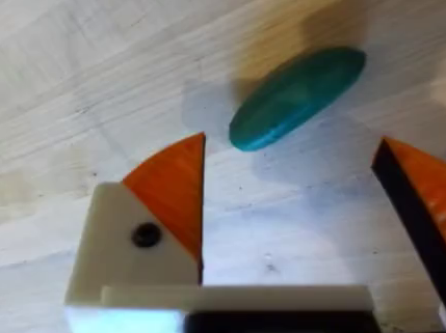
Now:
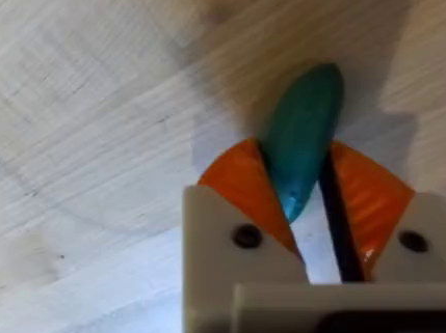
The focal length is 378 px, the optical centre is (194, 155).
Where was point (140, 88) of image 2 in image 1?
[185, 29]
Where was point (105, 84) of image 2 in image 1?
[158, 22]
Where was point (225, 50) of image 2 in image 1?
[258, 3]
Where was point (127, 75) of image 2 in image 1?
[176, 16]
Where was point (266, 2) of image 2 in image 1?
out of view
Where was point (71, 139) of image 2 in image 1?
[122, 66]
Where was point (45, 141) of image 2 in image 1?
[102, 65]
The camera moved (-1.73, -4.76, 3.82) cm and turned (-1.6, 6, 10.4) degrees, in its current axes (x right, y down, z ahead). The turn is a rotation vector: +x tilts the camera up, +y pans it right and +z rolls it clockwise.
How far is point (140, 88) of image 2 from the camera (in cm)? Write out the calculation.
Same point in image 1: (185, 29)
Lens distortion: small
With the camera's turn undone = (185, 29) rotated by (1.6, -6, -10.4) degrees = (121, 23)
Parallax in y = 23 - 88 = -65 px
Pixels from centre = 23 - 155 = -132 px
Depth = (focal length * move down - pixels from centre * move ahead) / parallax = (378 * (-4.76) - (-132) * 3.82) / (-65) = (-1799.28 - (-504.24)) / (-65) = -1295.04 / (-65) = 19.9 cm
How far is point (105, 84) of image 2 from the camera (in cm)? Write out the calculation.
Same point in image 1: (158, 22)
Lens distortion: small
With the camera's turn undone = (158, 22) rotated by (1.6, -6, -10.4) degrees = (92, 20)
Parallax in y = 20 - 84 = -64 px
Pixels from centre = 20 - 155 = -135 px
Depth = (focal length * move down - pixels from centre * move ahead) / parallax = (378 * (-4.76) - (-135) * 3.82) / (-64) = (-1799.28 - (-515.7)) / (-64) = -1283.58 / (-64) = 20.1 cm
